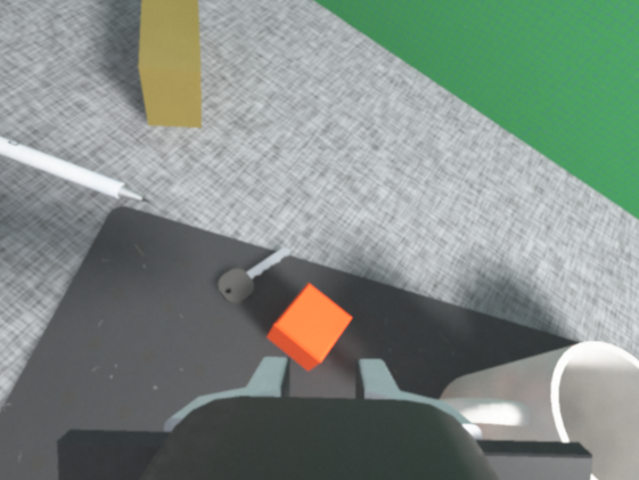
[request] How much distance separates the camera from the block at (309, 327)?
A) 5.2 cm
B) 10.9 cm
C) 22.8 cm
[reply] C)
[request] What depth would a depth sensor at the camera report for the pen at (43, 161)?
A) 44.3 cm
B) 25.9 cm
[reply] B)
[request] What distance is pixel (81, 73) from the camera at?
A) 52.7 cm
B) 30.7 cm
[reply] B)
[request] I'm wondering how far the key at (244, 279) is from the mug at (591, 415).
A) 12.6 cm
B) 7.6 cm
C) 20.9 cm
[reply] C)
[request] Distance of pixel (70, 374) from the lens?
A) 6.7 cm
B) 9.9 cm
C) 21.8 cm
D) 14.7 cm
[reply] C)
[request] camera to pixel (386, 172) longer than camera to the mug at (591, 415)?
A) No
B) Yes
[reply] B)
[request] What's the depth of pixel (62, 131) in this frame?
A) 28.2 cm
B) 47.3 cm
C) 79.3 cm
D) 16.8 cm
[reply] A)
